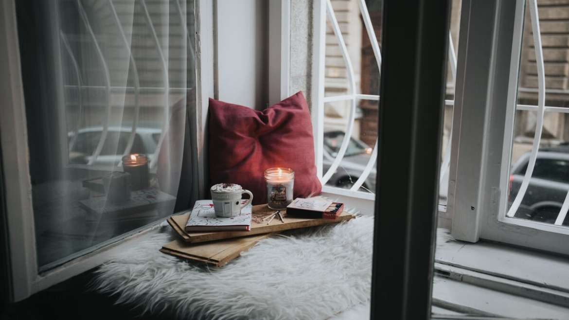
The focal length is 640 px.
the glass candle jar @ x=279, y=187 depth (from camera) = 82.5 inches
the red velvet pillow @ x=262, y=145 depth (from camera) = 88.9 inches
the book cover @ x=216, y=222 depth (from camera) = 74.4 inches
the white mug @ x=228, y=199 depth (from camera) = 76.2 inches
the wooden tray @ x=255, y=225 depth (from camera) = 76.7 inches
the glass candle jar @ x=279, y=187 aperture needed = 3.4 inches
